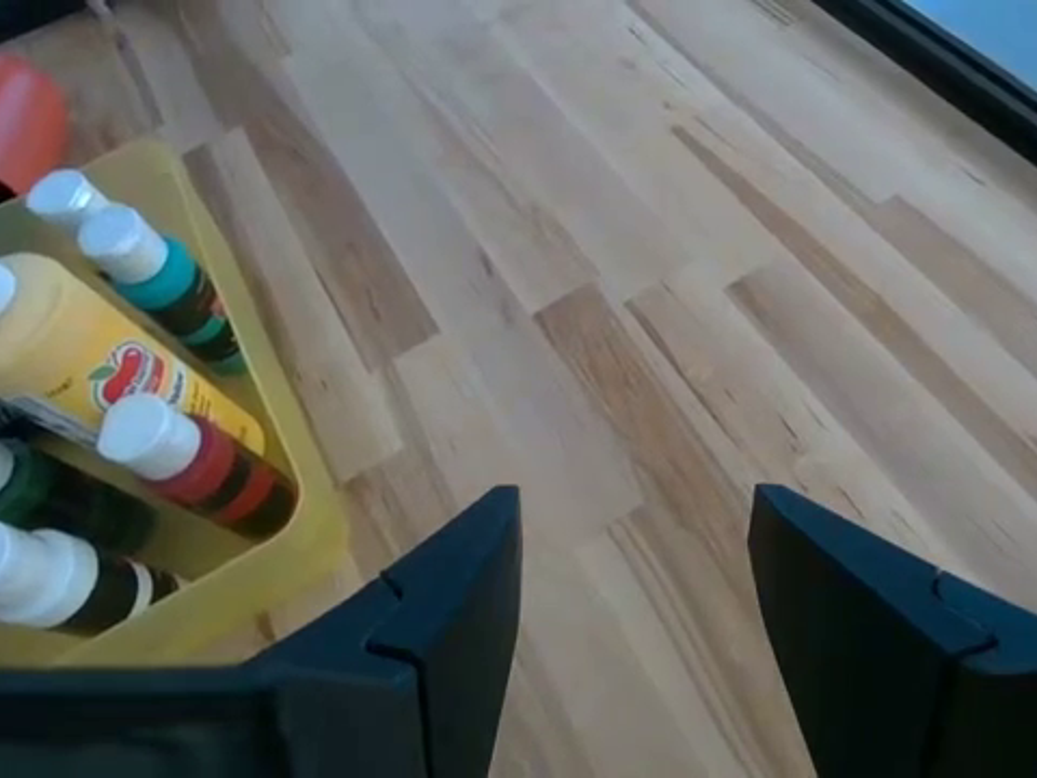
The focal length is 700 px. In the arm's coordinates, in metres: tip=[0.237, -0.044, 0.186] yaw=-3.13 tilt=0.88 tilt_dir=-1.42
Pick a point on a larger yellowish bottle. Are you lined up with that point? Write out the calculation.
Larger yellowish bottle: at (31, 338)
Going straight down, the gripper lands at: (689, 669)
Gap right in the picture ≈ -0.202 m
Gap up in the picture ≈ 0.086 m
Picture right, in the arm's axes = (cos(yaw), sin(yaw)) = (cos(-3.13), sin(-3.13)) = (-1.000, -0.012)
Picture up, in the arm's axes = (-sin(yaw), cos(yaw)) = (0.012, -1.000)
Move = gap right × picture right + gap up × picture up = -0.202 × (-1.000, -0.012) + 0.086 × (0.012, -1.000) = (0.203, -0.084) m
Goal = tip + move = (0.237, -0.044) + (0.203, -0.084) = (0.440, -0.128) m
Distance to move = √(0.203² + (-0.084)²) = 0.220 m
Lined up (within 0.02 m)? 0.220 ≥ 0.02, so no
